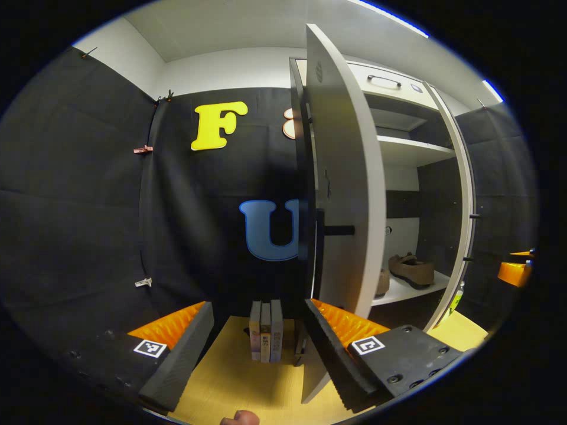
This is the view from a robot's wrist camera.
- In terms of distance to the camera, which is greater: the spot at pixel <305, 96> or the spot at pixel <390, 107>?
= spot at pixel <390, 107>
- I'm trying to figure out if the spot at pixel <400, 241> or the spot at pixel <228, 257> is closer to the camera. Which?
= spot at pixel <400, 241>
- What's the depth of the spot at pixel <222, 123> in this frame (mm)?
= 836
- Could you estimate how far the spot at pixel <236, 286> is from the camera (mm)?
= 858
